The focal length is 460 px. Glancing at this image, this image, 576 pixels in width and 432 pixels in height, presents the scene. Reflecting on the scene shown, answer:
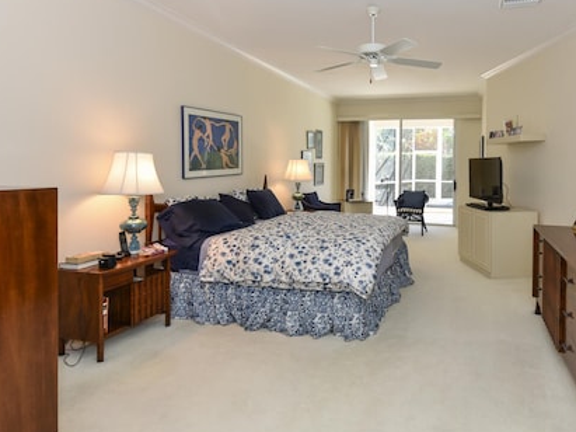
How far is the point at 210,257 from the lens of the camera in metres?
3.83

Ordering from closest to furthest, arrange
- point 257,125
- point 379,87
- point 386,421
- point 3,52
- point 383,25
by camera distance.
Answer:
point 386,421 < point 3,52 < point 383,25 < point 257,125 < point 379,87

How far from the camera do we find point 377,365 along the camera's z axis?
300 centimetres

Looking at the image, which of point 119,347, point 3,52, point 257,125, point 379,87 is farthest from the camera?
point 379,87

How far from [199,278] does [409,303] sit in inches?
78.3

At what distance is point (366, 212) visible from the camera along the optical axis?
27.0 feet

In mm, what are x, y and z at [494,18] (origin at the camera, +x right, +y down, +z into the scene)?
(1987, -1897, 4265)

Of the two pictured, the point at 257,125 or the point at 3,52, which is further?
the point at 257,125

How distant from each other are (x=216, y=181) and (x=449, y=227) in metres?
5.79

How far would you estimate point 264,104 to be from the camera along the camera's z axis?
6.36 m

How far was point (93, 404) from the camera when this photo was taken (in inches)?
103

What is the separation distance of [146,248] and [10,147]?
1.27 m

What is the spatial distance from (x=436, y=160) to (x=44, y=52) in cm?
815

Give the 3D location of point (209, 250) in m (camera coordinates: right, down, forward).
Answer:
(-0.65, 0.29, 3.88)

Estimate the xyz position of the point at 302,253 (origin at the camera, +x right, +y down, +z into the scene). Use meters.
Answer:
(0.12, 0.29, 3.60)

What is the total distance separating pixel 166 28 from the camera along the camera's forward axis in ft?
14.1

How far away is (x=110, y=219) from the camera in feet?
12.6

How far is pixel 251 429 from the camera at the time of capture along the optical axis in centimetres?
230

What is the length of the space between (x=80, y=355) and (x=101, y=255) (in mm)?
695

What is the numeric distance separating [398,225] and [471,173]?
7.12ft

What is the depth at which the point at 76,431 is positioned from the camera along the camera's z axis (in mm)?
2355

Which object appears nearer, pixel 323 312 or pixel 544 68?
pixel 323 312

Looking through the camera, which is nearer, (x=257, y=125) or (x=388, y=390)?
(x=388, y=390)
